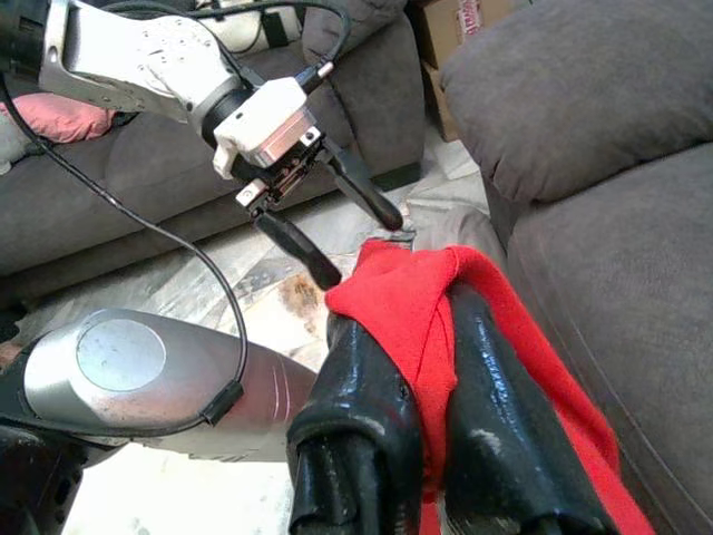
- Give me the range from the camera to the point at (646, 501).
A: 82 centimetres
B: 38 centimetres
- B
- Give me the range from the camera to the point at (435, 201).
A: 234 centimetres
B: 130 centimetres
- B
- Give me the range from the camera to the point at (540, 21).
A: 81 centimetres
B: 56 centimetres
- B
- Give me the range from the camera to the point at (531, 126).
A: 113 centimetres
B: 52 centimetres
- B
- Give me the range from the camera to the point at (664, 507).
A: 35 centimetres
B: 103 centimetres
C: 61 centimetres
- A
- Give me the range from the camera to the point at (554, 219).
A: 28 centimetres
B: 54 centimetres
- B
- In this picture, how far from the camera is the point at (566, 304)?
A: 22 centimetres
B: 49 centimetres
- B
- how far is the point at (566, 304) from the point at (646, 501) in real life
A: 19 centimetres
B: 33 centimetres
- A
